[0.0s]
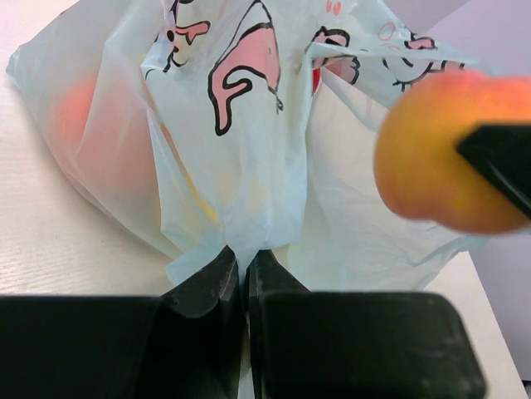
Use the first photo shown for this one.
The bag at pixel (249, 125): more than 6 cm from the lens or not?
yep
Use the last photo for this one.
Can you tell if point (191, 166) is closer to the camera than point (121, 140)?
yep
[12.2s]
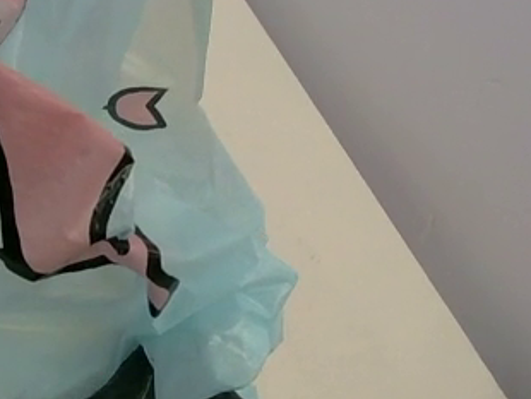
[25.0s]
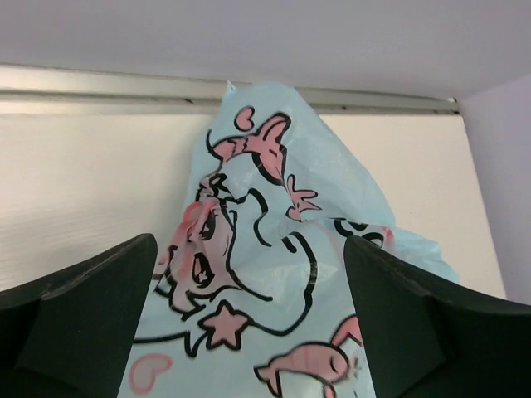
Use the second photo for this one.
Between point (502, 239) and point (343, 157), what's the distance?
18.2 cm
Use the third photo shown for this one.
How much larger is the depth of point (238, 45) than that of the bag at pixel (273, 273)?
10.9 cm
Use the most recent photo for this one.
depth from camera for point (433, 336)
7.3 cm
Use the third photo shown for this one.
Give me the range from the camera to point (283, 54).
33.4 cm
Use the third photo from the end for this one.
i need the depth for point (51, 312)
3.3 cm
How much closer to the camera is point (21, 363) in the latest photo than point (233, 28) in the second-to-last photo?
59.6 cm
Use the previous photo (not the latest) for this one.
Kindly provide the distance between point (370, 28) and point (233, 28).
13.7 cm
